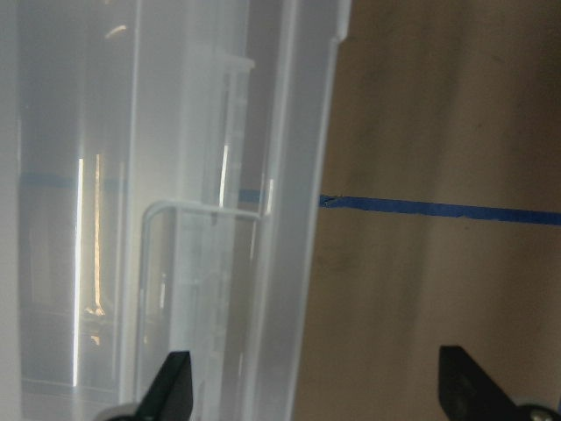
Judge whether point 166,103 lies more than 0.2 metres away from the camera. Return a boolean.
true
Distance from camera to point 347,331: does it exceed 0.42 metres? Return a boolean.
false
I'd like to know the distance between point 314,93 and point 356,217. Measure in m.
0.099
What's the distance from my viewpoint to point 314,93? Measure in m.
0.298
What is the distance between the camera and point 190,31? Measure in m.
0.287
